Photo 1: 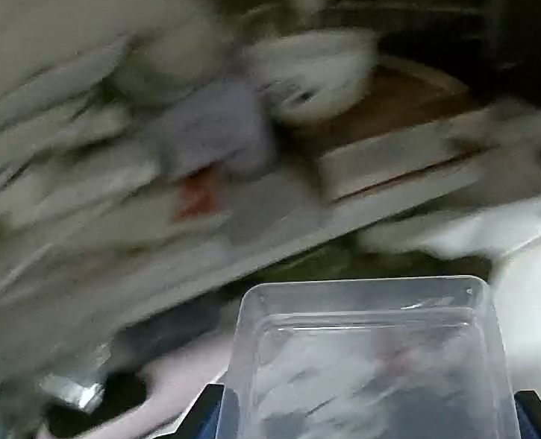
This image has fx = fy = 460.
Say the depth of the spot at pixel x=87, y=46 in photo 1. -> 36.7 centimeters
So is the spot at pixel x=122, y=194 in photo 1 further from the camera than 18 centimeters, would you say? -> yes
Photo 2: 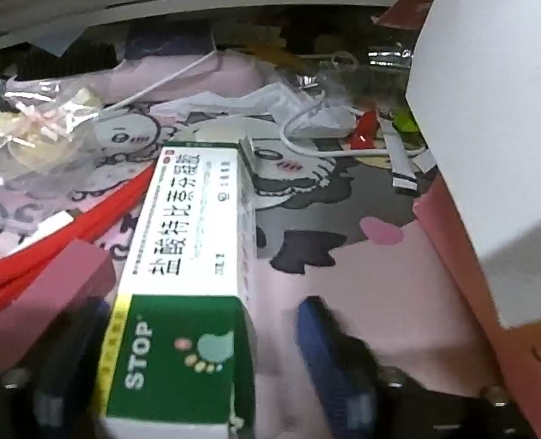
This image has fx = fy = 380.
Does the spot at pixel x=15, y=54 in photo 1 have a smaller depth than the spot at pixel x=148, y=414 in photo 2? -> no
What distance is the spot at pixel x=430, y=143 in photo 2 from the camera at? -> 8.9 centimeters
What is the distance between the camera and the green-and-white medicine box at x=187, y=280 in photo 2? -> 11.0 centimeters
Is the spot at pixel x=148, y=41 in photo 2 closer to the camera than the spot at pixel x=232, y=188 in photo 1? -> yes
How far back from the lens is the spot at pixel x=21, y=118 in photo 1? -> 29.4 centimeters
